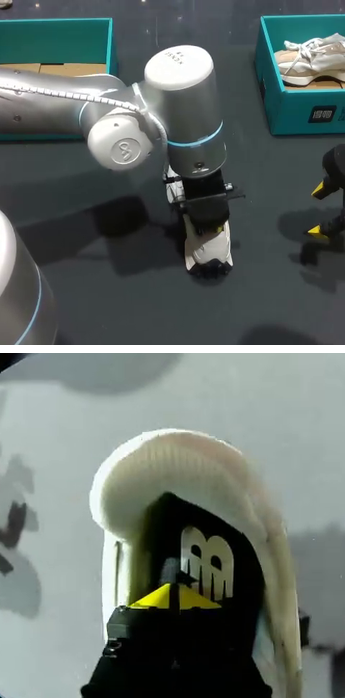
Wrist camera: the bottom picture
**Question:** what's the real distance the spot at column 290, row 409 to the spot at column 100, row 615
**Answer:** approximately 9.6 inches

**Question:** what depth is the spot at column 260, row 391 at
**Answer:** approximately 6.2 inches

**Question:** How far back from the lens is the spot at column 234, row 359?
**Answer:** approximately 6.5 inches

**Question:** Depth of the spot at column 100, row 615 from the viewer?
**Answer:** approximately 6.8 inches

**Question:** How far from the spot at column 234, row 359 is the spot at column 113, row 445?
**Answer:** approximately 5.8 inches

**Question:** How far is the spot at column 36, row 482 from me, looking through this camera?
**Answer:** approximately 7.8 inches

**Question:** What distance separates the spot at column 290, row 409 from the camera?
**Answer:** approximately 5.9 inches

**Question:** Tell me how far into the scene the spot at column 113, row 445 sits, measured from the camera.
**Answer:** approximately 7.1 inches

